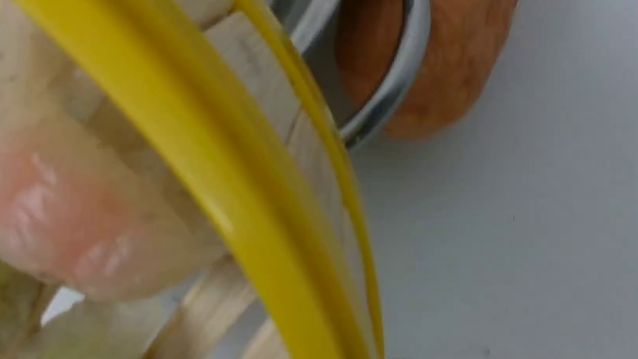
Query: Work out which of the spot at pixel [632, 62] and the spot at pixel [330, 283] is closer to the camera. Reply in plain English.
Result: The spot at pixel [330, 283] is the nearer one.
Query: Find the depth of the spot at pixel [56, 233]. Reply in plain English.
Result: 99mm.
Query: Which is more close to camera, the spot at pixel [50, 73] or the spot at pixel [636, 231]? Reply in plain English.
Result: The nearer one is the spot at pixel [50, 73].
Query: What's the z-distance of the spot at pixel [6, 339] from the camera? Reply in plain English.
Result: It's about 119mm away.
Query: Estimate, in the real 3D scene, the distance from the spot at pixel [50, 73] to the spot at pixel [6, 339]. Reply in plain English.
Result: Just about 47mm.
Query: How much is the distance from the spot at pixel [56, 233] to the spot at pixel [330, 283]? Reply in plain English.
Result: 46mm
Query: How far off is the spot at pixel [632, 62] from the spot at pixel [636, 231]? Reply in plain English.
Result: 67mm or so.
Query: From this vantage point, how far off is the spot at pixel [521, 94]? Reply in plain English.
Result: About 284mm.
